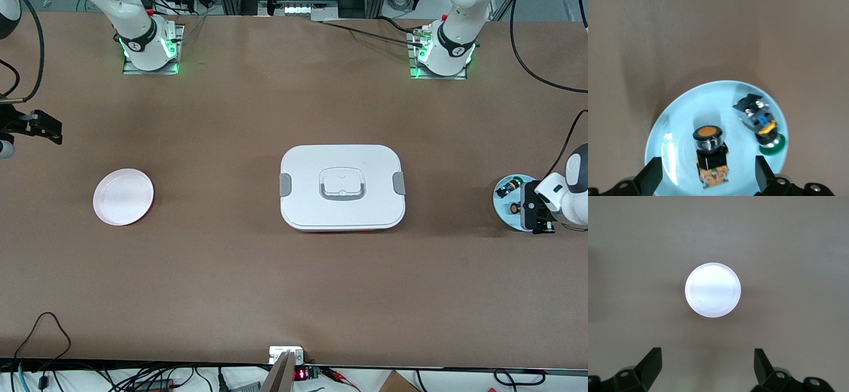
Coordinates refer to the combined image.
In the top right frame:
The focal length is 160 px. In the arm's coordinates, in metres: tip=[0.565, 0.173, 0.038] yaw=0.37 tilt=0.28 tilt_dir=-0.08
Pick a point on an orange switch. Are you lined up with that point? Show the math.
Orange switch: at (709, 155)
Going straight down, the gripper lands at: (707, 152)
Error right in the image ≈ 0.002 m
Error up in the image ≈ -0.005 m
Image right, in the arm's axes = (cos(yaw), sin(yaw)) = (cos(0.37), sin(0.37)) = (0.932, 0.362)
Image up, in the arm's axes = (-sin(yaw), cos(yaw)) = (-0.362, 0.932)
Move = error right · image right + error up · image up = 0.002 · (0.932, 0.362) + (-0.005) · (-0.362, 0.932) = (0.004, -0.004) m
New position = tip + move = (0.565, 0.173) + (0.004, -0.004) = (0.569, 0.169) m
Distance to move = √(0.004² + (-0.004)²) = 0.006 m
Lined up (within 0.02 m)? 0.006 < 0.02, so yes
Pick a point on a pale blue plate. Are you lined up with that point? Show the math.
Pale blue plate: at (669, 135)
Going straight down, the gripper lands at: (707, 152)
Error right in the image ≈ -0.041 m
Error up in the image ≈ 0.014 m
Image right, in the arm's axes = (cos(yaw), sin(yaw)) = (cos(0.37), sin(0.37)) = (0.932, 0.362)
Image up, in the arm's axes = (-sin(yaw), cos(yaw)) = (-0.362, 0.932)
Move = error right · image right + error up · image up = -0.041 · (0.932, 0.362) + 0.014 · (-0.362, 0.932) = (-0.043, -0.002) m
New position = tip + move = (0.565, 0.173) + (-0.043, -0.002) = (0.522, 0.171) m
Distance to move = √((-0.043)² + (-0.002)²) = 0.043 m
Lined up (within 0.02 m)? 0.043 ≥ 0.02, so no
